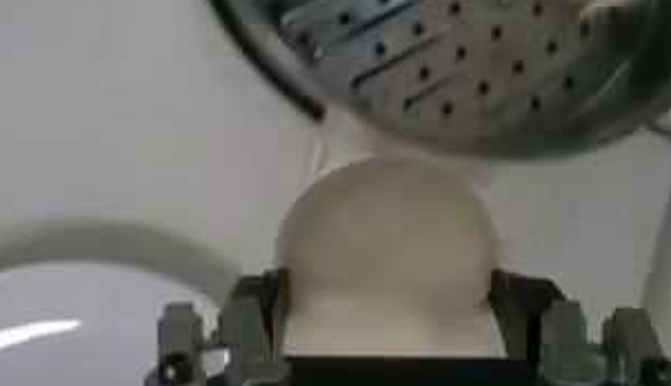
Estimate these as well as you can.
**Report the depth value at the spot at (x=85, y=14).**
49.0cm

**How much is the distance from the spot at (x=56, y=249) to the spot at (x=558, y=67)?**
33.7cm

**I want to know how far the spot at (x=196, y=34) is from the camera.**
50.7cm

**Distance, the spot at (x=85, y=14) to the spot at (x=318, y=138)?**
18.0cm

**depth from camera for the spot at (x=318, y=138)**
52.8cm

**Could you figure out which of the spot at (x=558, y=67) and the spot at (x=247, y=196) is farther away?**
The spot at (x=247, y=196)

